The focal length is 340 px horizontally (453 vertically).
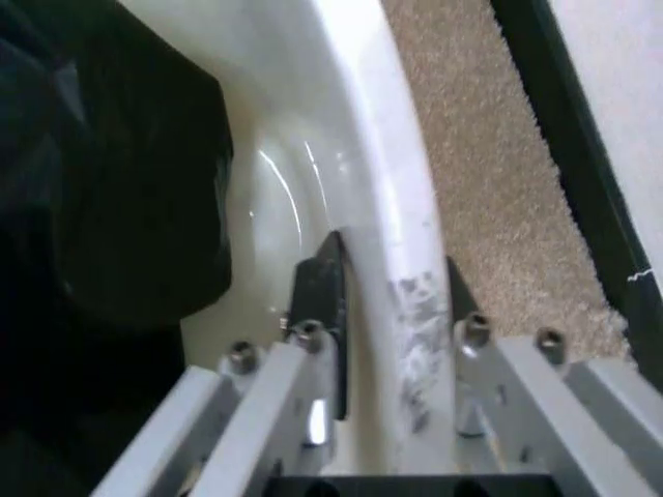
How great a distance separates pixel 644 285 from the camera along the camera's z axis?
28.8 centimetres

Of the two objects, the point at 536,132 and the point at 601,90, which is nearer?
the point at 601,90

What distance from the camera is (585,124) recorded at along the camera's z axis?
0.276 m

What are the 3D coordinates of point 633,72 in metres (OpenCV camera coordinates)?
(0.209, -0.090, 0.226)

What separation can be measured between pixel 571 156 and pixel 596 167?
0.024 meters

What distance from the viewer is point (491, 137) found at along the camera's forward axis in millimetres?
329

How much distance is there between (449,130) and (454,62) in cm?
4.9

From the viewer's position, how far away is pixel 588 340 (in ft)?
1.105

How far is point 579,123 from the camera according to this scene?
0.282m

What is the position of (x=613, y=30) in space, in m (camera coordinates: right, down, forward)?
(0.196, -0.112, 0.226)

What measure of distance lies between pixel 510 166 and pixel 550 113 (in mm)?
47

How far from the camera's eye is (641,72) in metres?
0.221

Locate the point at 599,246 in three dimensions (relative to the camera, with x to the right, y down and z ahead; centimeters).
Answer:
(25.9, -0.2, 31.5)

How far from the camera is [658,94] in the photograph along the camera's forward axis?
0.217 meters

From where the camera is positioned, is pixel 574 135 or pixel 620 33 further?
pixel 574 135

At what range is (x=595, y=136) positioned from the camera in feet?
0.896

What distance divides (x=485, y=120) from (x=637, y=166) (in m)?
0.121

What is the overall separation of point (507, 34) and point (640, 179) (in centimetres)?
14.6

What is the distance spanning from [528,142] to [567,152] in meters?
0.034

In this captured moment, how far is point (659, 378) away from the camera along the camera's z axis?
314 mm

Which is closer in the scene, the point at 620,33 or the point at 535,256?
the point at 620,33
